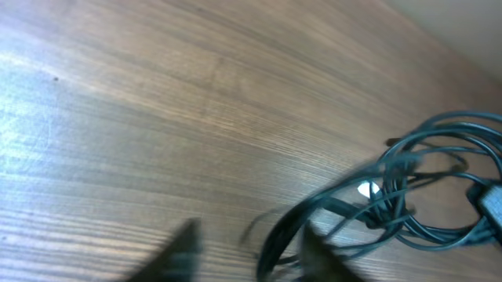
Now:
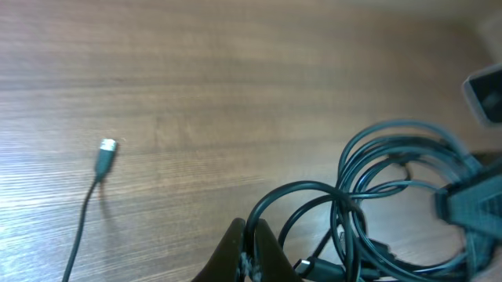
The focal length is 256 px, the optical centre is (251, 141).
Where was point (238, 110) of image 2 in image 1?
[291, 84]
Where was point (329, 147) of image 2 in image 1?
[354, 152]
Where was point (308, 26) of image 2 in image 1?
[377, 36]
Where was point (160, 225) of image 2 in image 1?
[190, 155]
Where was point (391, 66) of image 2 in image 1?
[435, 105]
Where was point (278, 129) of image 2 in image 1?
[317, 116]
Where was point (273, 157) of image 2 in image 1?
[305, 139]
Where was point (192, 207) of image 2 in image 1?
[222, 152]
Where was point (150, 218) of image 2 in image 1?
[184, 145]
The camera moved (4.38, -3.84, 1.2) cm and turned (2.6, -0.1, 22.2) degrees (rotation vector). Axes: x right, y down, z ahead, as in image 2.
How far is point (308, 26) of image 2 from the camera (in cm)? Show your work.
Same point in image 1: (377, 36)
Lens distortion: small
Corrected for the turn = (377, 36) rotated by (-2.6, 0.1, -22.2) degrees = (329, 10)
Parallax in x = 329 - 308 = 21 px
Pixels from centre = 329 - 251 = 78 px
Depth = (focal length * move right - pixels from centre * move ahead) / parallax = (256 * 4.38 - 78 * 1.2) / 21 = (1121.28 - 93.6) / 21 = 1027.68 / 21 = 48.9 cm
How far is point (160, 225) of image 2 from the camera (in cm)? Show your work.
Same point in image 1: (190, 155)
Lens distortion: small
Corrected for the turn = (190, 155) rotated by (-2.6, 0.1, -22.2) degrees = (202, 188)
Parallax in x = 202 - 160 = 42 px
Pixels from centre = 202 - 251 = -49 px
Depth = (focal length * move right - pixels from centre * move ahead) / parallax = (256 * 4.38 - (-49) * 1.2) / 42 = (1121.28 - (-58.8)) / 42 = 1180.08 / 42 = 28.1 cm
